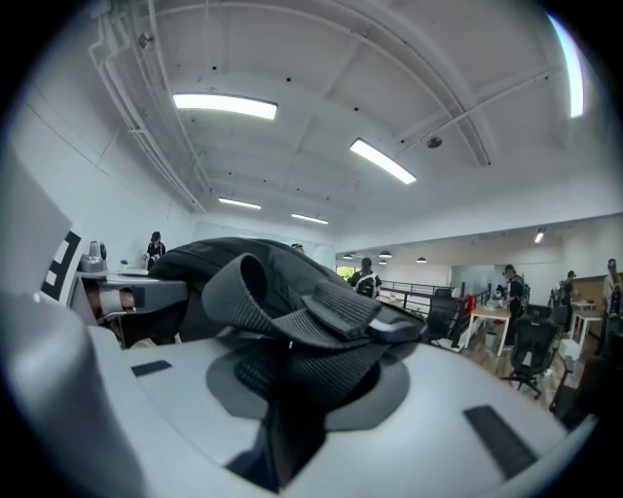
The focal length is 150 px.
(1) what is distance of the point at (185, 241) to the camera
Solution: around 3.93 meters
(2) Verify: the point at (333, 148) has smaller depth from the camera than the point at (344, 235). (Y/N)
Solution: Y
(3) Which one's further back, the point at (297, 128) or the point at (288, 215)?
Solution: the point at (288, 215)
(4) What depth would a depth sensor at the camera report for the point at (433, 314)?
Solution: around 2.10 meters
(5) Distance from the point at (288, 215) to the point at (331, 249)?
Solution: around 2.22 meters
(6) I'd like the distance from the camera to the point at (331, 249).
Solution: around 6.06 meters
